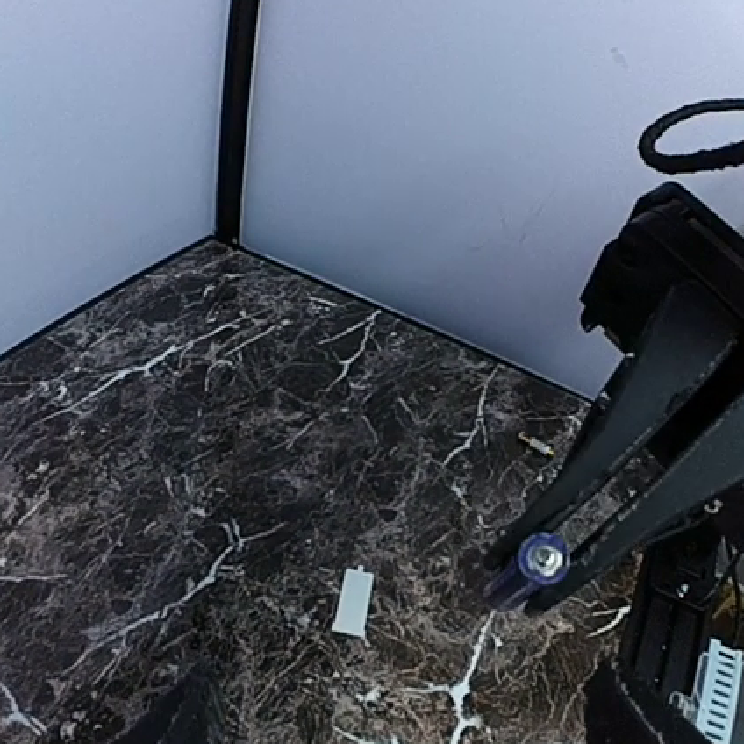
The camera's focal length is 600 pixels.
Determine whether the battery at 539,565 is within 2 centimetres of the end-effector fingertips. No.
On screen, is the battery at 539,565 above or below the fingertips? Above.
